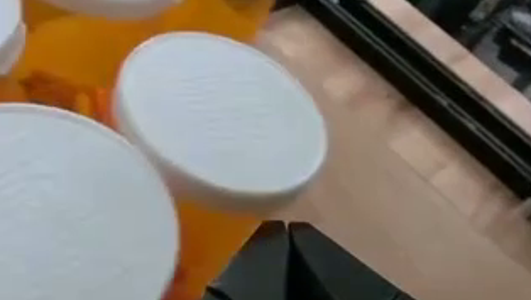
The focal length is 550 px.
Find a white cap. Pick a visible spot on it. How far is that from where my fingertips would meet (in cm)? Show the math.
Where the fingertips would meet: pixel (296, 249), depth ≈ 11.0 cm
White cap: pixel (217, 112), depth ≈ 10.5 cm
Ahead = object depth - fingertip depth = 10.5 - 11.0 = -0.5 cm
Right of the fingertips ≈ -1.5 cm
Down from the fingertips ≈ -2.7 cm
Distance = sqrt(ahead^2 + right^2 + down^2) = sqrt((-0.5)^2 + (-1.5)^2 + (-2.7)^2) = 3.1 cm
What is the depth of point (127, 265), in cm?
7.7
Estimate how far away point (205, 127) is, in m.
0.101
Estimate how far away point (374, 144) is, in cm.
22.4
